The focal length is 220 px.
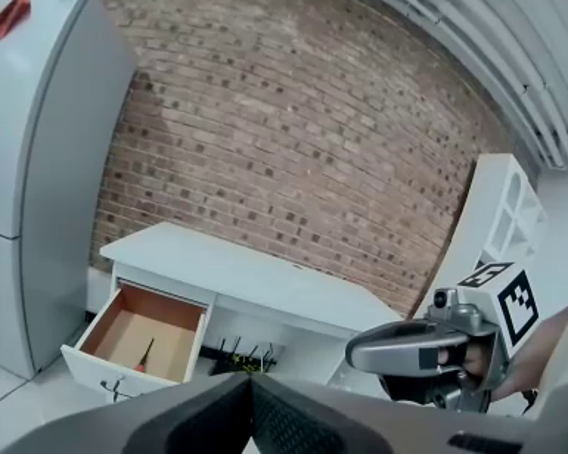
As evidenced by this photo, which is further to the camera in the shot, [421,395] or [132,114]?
[132,114]

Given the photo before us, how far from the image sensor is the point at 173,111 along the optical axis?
99.2 centimetres

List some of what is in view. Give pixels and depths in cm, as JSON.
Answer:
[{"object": "drawer", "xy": [133, 326], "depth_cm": 56.9}]

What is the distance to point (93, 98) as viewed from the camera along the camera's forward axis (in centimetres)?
64.4

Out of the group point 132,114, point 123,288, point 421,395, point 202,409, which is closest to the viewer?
point 202,409

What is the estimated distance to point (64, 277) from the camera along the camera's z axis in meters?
0.71

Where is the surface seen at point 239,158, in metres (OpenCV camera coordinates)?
(-0.214, -0.349, 1.103)

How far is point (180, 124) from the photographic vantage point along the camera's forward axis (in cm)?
101.0

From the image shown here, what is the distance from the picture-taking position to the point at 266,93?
1085 mm

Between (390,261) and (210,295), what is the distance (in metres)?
1.21

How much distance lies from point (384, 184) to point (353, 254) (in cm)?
44.9

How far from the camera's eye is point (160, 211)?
1.04 metres

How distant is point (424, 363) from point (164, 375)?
2.064ft

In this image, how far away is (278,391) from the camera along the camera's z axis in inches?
3.03

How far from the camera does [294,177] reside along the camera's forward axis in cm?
118.2

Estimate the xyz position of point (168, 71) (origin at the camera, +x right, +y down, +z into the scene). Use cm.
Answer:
(-54.4, -81.7, 95.4)

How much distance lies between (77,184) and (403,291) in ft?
6.46

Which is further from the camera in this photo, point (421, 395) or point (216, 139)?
point (216, 139)
